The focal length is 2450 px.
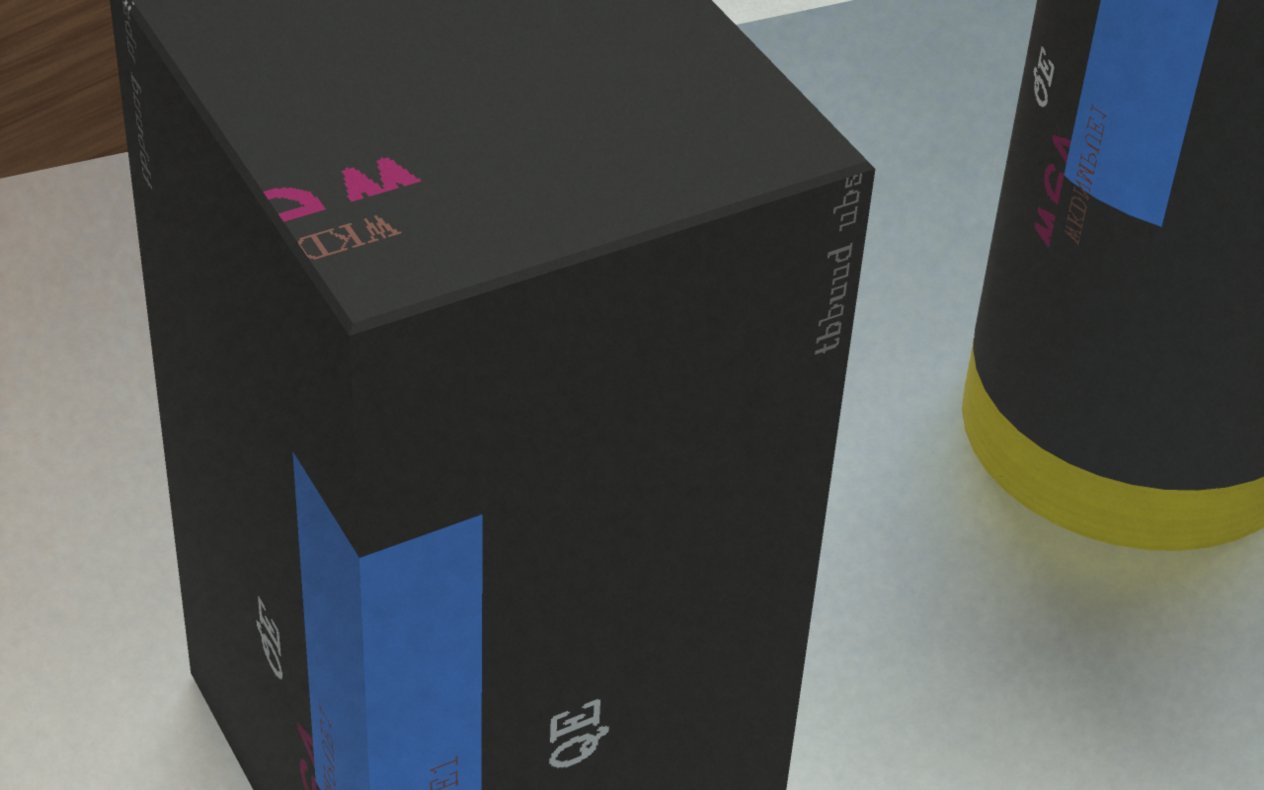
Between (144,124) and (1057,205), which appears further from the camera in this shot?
(1057,205)

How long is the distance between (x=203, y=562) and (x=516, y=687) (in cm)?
6.7

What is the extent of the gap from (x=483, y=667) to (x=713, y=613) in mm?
34

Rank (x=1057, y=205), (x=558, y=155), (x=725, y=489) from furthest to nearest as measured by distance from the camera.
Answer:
(x=1057, y=205)
(x=725, y=489)
(x=558, y=155)

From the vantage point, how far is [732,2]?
54.3cm

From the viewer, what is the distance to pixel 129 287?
0.46 metres

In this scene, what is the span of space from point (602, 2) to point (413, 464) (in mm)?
66

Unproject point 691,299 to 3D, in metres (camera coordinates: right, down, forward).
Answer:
(0.007, -0.011, 0.279)

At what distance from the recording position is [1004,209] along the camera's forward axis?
40.9 centimetres

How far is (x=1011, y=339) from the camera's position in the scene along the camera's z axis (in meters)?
0.41

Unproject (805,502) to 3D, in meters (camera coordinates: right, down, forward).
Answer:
(0.022, 0.014, 0.316)

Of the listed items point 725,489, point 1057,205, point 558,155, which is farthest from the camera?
point 1057,205

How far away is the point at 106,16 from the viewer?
91.8 centimetres

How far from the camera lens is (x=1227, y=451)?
406 mm

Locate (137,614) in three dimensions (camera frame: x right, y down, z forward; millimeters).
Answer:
(-81, 36, 401)

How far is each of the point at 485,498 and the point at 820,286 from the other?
47 millimetres

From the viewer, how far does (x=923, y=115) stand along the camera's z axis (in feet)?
1.68

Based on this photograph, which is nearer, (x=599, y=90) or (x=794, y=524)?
(x=599, y=90)

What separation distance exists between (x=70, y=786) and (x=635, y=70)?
15.6cm

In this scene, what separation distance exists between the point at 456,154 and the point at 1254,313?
160 mm

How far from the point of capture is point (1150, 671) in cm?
40.2

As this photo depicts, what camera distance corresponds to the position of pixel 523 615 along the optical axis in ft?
0.99
